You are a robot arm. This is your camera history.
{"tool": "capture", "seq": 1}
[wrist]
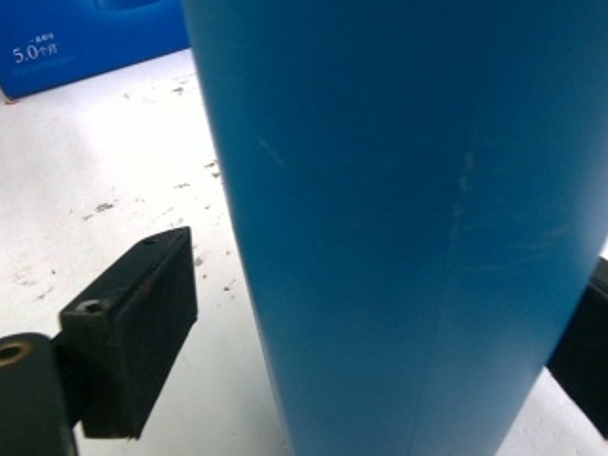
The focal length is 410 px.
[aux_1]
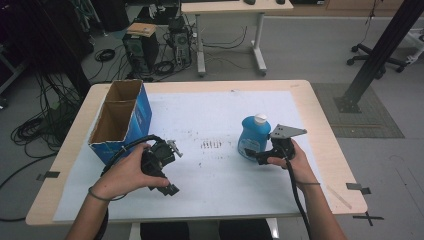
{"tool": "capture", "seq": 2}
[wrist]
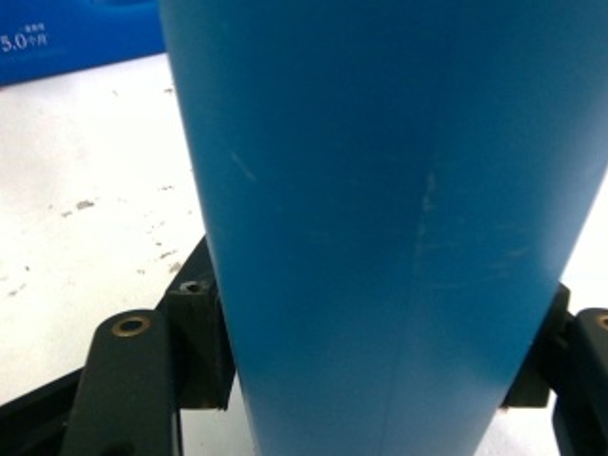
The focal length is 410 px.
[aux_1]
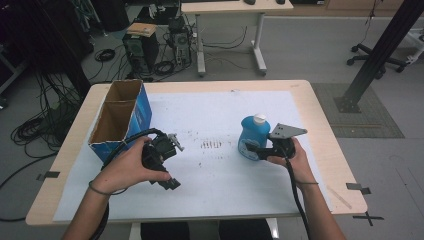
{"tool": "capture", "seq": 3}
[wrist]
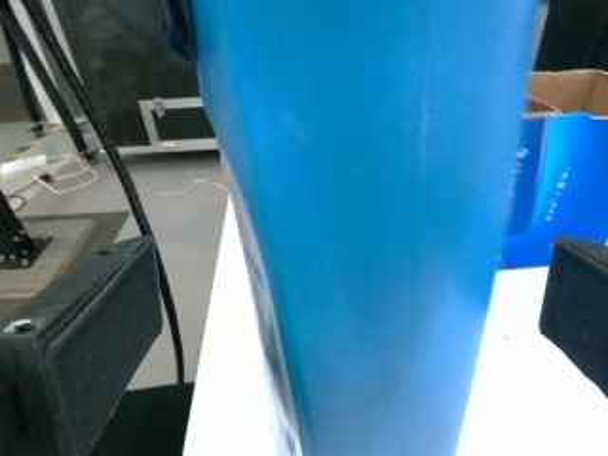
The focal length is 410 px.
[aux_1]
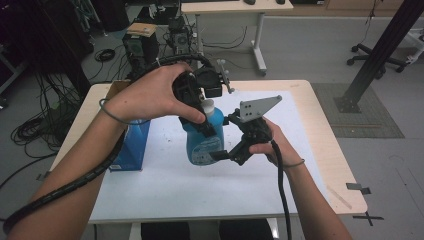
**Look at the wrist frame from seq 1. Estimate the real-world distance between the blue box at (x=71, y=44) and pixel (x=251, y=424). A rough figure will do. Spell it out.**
Three hundred forty millimetres

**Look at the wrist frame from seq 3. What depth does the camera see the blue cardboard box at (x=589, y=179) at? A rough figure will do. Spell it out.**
Three hundred forty-five millimetres

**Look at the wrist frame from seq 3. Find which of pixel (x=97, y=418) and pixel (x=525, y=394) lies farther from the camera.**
Pixel (x=525, y=394)

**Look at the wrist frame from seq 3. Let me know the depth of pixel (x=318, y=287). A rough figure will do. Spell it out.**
Sixty-six millimetres

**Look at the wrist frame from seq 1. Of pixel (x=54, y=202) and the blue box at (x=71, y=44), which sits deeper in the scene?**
The blue box at (x=71, y=44)

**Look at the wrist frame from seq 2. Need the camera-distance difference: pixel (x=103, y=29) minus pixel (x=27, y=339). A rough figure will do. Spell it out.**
One hundred eighty-two millimetres

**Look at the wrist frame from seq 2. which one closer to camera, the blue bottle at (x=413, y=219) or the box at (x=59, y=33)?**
The blue bottle

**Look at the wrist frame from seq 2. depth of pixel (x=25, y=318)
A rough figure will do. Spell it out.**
One hundred seventy-two millimetres

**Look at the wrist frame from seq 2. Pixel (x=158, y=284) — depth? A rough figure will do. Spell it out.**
One hundred eighty-six millimetres

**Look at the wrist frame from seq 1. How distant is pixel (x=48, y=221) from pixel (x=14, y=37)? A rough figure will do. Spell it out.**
One hundred eighty-four millimetres

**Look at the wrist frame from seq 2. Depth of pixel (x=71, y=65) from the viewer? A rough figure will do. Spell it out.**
Three hundred fifty millimetres

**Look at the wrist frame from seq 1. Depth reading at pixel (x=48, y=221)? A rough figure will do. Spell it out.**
Two hundred twenty-four millimetres

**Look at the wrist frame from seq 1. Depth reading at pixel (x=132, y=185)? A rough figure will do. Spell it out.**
Two hundred forty-three millimetres

